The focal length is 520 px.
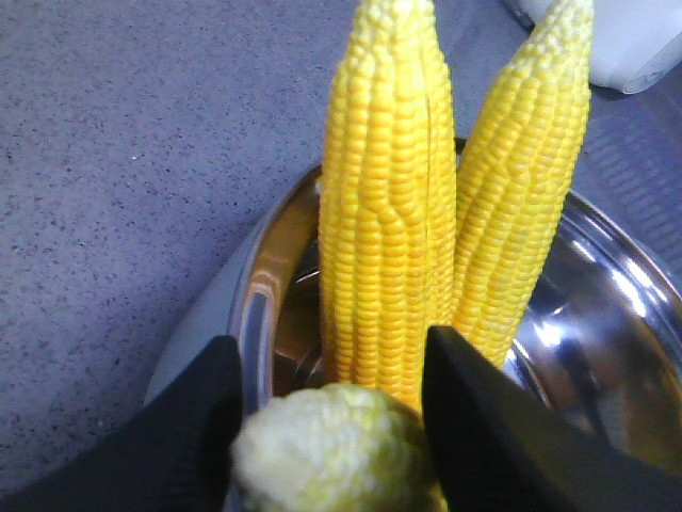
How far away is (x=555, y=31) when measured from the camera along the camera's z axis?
0.197m

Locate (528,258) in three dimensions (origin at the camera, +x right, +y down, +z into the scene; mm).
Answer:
(80, 10, 215)

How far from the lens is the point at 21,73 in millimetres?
320

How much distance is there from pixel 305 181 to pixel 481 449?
4.63 inches

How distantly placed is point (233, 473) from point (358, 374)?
99mm

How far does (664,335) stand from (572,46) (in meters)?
0.148

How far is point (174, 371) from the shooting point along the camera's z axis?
199mm

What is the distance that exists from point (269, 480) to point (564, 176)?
0.170m

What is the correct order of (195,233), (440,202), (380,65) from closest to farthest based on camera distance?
(380,65) < (440,202) < (195,233)

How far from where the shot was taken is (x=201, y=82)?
0.386 metres

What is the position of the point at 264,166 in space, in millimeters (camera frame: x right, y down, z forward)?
(-46, -47, 369)

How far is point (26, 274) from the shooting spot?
0.850ft

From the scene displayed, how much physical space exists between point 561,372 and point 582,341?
0.020 metres

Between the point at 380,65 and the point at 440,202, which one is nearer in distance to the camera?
the point at 380,65

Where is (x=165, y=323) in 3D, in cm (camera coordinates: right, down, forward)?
(-8.6, 4.7, 27.7)

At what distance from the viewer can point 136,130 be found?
33.5 centimetres

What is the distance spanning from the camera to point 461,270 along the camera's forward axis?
0.723 feet

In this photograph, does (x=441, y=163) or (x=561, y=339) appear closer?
(x=441, y=163)

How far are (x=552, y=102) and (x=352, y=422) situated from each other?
150 millimetres

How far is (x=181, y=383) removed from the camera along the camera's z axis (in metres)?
0.092

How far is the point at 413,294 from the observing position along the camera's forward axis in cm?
17.4

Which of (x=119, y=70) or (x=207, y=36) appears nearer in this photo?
(x=119, y=70)

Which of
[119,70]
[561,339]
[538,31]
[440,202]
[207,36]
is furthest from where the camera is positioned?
[207,36]
